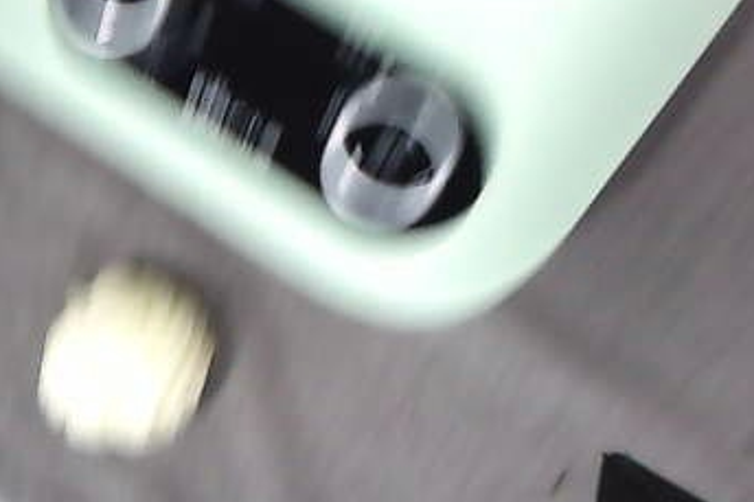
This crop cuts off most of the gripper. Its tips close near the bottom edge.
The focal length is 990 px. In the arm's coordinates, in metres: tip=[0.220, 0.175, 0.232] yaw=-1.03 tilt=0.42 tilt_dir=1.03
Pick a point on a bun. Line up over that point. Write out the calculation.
Bun: at (126, 358)
Going straight down, the gripper lands at: (384, 344)
Error right in the image ≈ -0.080 m
Error up in the image ≈ -0.005 m
Image right, in the arm's axes = (cos(yaw), sin(yaw)) = (cos(-1.03), sin(-1.03)) = (0.515, -0.857)
Image up, in the arm's axes = (-sin(yaw), cos(yaw)) = (0.857, 0.515)
Move = error right × image right + error up × image up = -0.080 × (0.515, -0.857) + (-0.005) × (0.857, 0.515) = (-0.045, 0.066) m
New position = tip + move = (0.220, 0.175) + (-0.045, 0.066) = (0.175, 0.241) m
Distance to move = √((-0.045)² + 0.066²) = 0.080 m
Lined up to begin with (within 0.02 m)? 0.080 ≥ 0.02, so no
